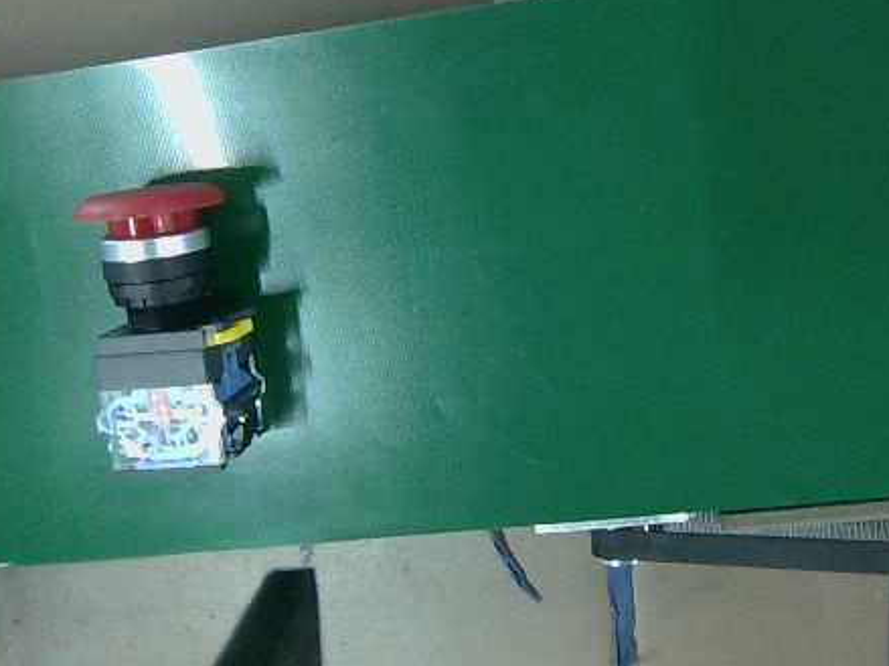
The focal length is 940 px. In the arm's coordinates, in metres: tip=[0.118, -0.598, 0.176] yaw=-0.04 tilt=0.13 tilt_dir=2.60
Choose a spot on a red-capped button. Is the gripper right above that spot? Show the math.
Red-capped button: at (150, 211)
Going straight down, the gripper lands at: (618, 428)
Error right in the image ≈ -0.129 m
Error up in the image ≈ 0.066 m
Image right, in the arm's axes = (cos(yaw), sin(yaw)) = (cos(-0.04), sin(-0.04)) = (0.999, -0.040)
Image up, in the arm's axes = (-sin(yaw), cos(yaw)) = (0.040, 0.999)
Move = error right × image right + error up × image up = -0.129 × (0.999, -0.040) + 0.066 × (0.040, 0.999) = (-0.126, 0.071) m
New position = tip + move = (0.118, -0.598) + (-0.126, 0.071) = (-0.008, -0.527) m
Distance to move = √((-0.126)² + 0.071²) = 0.145 m
Lined up (within 0.02 m)? 0.145 ≥ 0.02, so no
